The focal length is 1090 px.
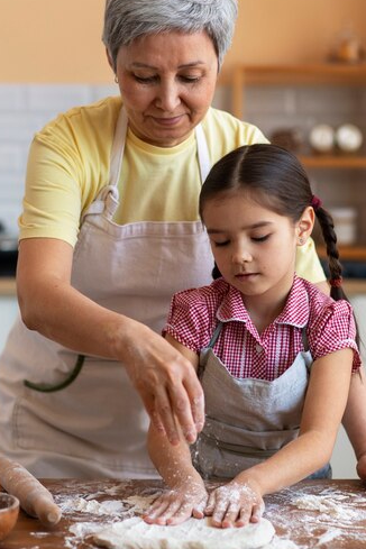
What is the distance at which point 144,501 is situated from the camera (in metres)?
1.53

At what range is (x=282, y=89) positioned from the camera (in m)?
3.84

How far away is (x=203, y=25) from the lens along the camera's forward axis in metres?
1.75

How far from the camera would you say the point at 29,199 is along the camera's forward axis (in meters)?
1.80

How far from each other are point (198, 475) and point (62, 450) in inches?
22.9

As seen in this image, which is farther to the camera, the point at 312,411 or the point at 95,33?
the point at 95,33

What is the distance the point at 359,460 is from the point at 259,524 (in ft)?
1.16

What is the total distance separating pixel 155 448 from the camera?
1.63 m

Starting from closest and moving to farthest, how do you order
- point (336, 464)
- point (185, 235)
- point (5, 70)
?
point (185, 235)
point (336, 464)
point (5, 70)

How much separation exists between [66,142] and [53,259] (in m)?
0.26

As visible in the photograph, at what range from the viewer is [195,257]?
199 cm

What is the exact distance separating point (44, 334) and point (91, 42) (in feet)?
7.62

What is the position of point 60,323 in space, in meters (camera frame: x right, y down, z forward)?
(-0.18, 0.07, 1.60)

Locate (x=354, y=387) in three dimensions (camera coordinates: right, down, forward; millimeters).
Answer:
(285, 189, 1828)

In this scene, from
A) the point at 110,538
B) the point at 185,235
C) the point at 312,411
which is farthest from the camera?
the point at 185,235

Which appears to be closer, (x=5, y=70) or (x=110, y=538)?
(x=110, y=538)

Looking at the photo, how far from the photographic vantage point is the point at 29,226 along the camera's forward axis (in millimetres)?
1758

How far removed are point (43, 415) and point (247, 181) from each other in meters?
0.66

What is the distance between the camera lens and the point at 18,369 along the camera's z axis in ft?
7.15

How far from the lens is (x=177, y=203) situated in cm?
197

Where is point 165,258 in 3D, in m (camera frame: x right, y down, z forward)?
(-0.03, -0.03, 1.98)

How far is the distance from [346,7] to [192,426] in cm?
271

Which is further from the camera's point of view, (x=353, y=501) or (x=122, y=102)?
(x=122, y=102)
